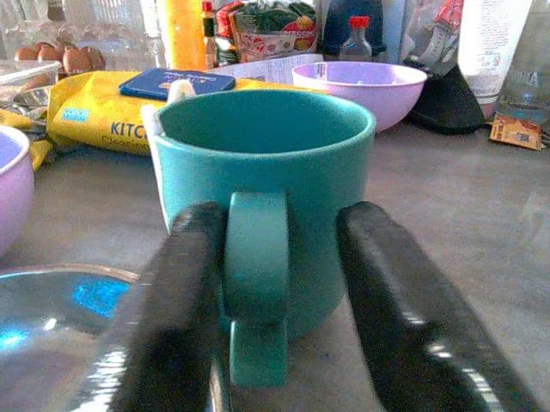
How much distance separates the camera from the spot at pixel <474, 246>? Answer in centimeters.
About 21.0 centimeters

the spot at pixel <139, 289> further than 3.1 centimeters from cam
Yes

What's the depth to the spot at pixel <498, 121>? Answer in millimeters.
About 390 millimeters

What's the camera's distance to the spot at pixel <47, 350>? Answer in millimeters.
About 139 millimeters

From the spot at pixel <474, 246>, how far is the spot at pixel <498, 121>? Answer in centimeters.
About 25.3 centimeters

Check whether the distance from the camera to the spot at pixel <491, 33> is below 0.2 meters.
No

